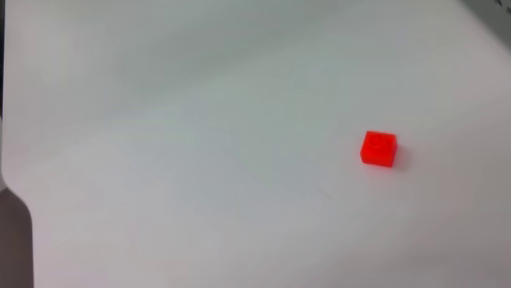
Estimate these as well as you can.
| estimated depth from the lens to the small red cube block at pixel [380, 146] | 11.4 inches |
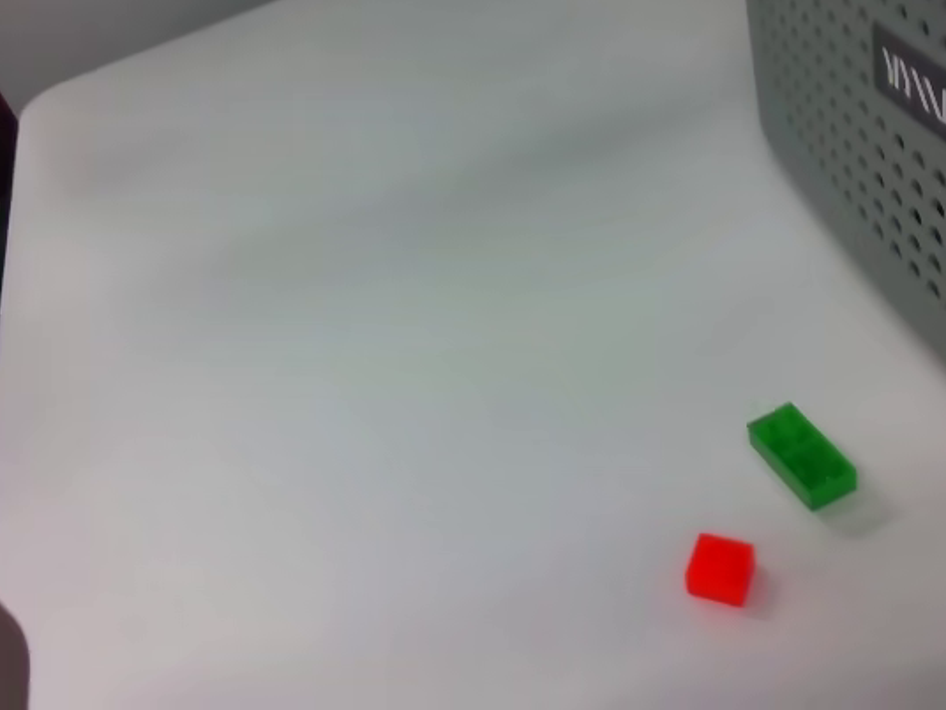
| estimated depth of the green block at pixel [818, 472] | 12.3 inches |
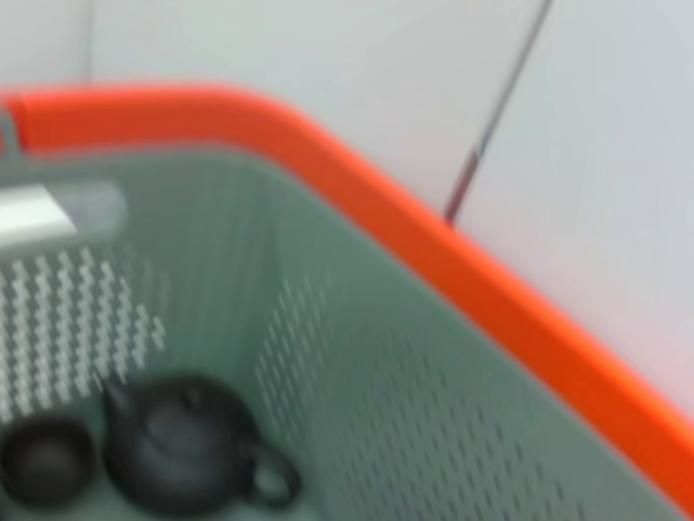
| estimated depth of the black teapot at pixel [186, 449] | 14.3 inches |
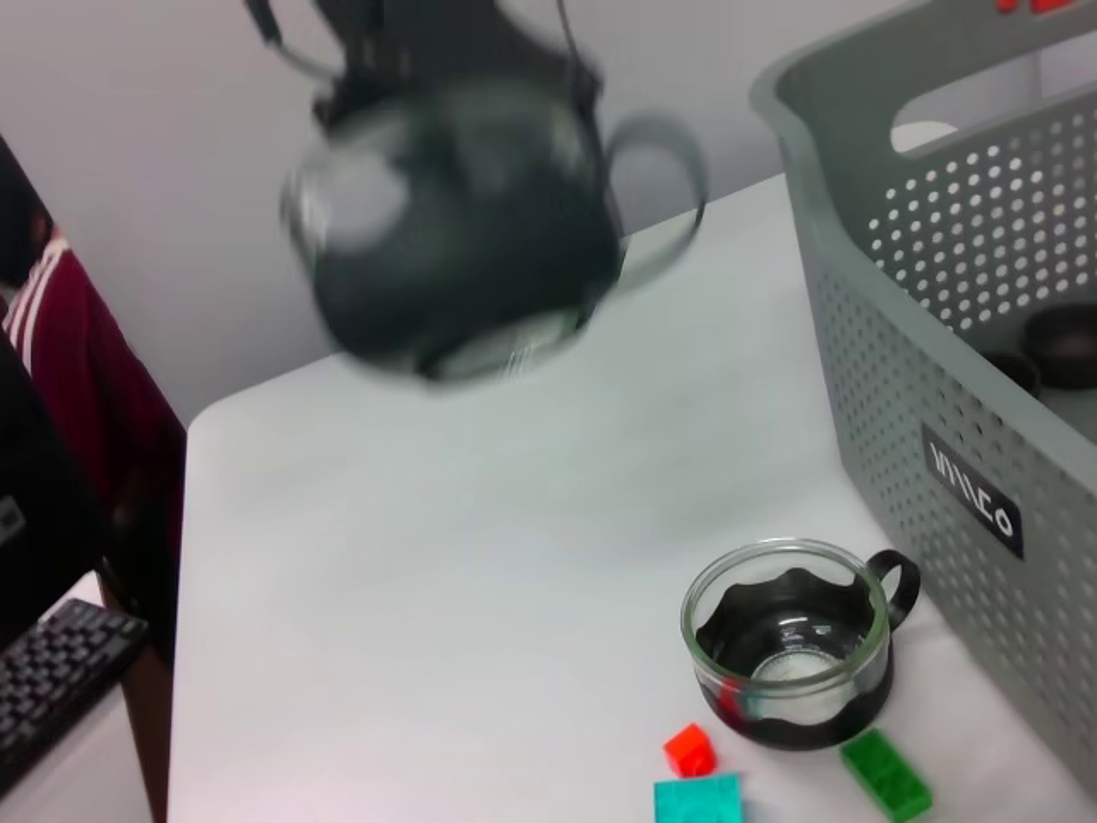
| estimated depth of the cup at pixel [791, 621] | 16.7 inches |
